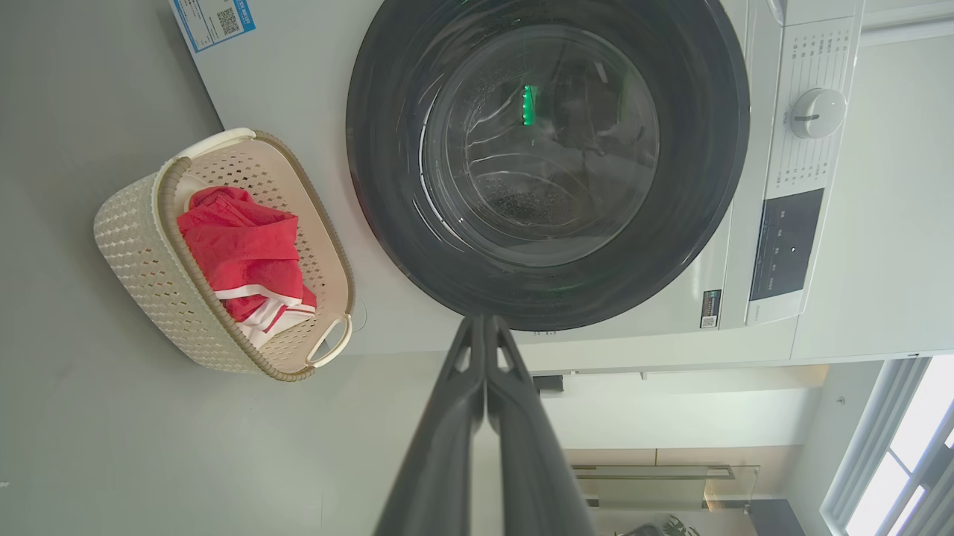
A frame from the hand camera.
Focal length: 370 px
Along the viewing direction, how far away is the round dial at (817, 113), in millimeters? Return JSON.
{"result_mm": 413}
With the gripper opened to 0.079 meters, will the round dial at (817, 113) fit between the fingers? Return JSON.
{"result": true}
